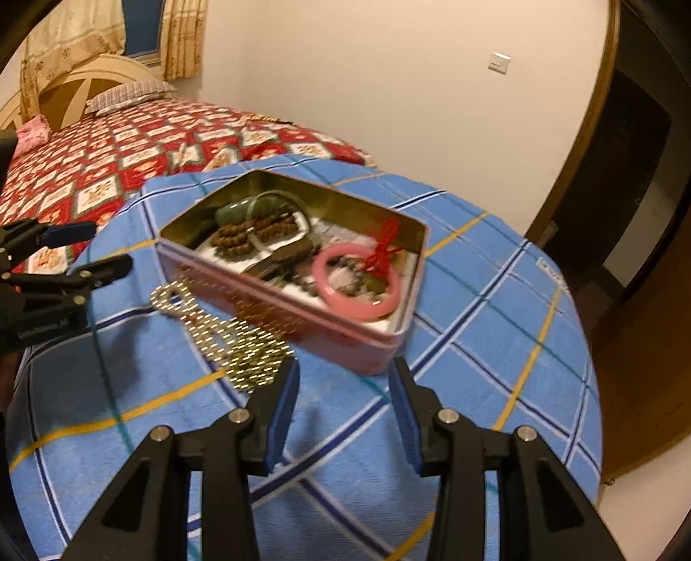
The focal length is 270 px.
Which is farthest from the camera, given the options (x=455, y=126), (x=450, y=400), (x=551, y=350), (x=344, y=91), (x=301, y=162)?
(x=344, y=91)

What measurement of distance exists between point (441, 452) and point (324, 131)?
1793 millimetres

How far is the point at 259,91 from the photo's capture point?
1.696m

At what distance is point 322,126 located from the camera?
1.539 metres

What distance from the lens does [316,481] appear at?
118 millimetres

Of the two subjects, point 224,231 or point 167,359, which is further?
point 224,231

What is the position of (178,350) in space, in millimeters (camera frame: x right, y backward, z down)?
(-114, -157, 46)

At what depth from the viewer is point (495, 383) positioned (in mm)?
182

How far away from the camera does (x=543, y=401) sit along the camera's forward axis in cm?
17.0

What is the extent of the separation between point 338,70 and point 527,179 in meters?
1.196

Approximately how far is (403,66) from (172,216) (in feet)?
4.529

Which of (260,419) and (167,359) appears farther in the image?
(167,359)

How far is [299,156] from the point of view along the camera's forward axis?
0.395 m

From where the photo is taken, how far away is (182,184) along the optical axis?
27.6cm

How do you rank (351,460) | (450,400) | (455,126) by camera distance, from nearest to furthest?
(351,460) < (450,400) < (455,126)

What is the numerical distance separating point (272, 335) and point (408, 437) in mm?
126

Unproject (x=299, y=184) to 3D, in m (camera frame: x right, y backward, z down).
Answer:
(-0.048, -0.270, -0.101)

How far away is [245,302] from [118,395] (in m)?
0.113

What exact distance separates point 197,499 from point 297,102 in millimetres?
1997

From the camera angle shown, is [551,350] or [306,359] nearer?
[306,359]

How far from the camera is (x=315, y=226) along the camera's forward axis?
28.4 centimetres

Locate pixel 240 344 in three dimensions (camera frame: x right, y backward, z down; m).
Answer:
(-0.070, -0.169, 0.042)

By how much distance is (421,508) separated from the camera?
4.38 inches
